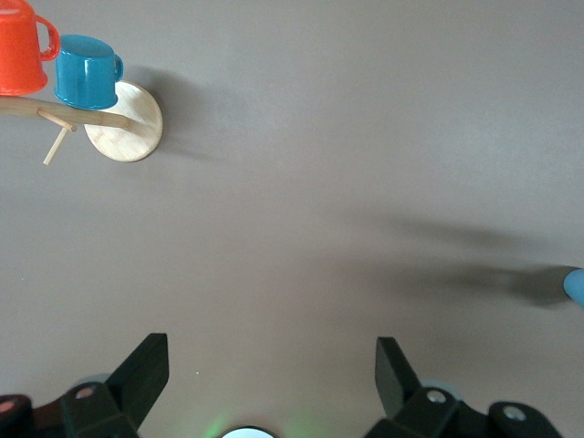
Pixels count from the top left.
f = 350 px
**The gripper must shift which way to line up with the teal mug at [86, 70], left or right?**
Left for the teal mug at [86, 70].

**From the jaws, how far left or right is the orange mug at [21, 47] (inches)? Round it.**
It's 9 in to the left.

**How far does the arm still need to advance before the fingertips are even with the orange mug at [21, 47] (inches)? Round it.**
7 in.

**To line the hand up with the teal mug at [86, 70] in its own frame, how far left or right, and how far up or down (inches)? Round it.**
Move the gripper 10 in to the left and 9 in up.

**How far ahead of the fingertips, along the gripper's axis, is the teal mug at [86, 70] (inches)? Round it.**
11 in or so.

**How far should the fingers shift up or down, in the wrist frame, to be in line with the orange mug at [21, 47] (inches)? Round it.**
Jog 8 in up.

